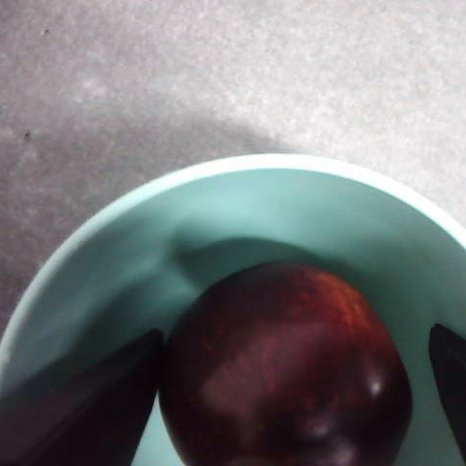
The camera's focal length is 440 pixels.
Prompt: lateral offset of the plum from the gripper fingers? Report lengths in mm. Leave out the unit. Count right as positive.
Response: -3

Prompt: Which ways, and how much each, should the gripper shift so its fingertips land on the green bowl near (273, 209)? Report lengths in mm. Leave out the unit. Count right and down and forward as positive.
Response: [-8, -34, 13]

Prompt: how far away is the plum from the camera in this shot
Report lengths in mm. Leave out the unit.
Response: 95

